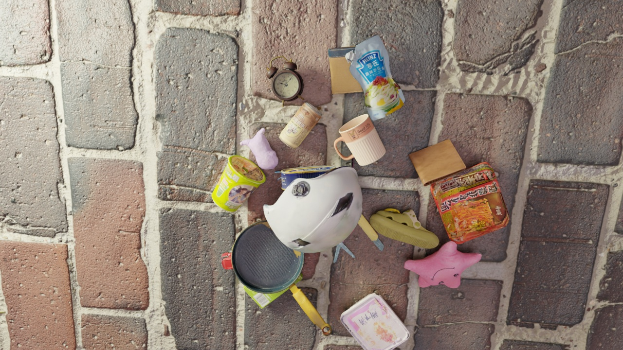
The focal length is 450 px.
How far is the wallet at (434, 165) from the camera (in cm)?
114.7
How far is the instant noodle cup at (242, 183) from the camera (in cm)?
117.9
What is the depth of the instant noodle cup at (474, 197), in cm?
116.8
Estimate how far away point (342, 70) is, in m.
1.111
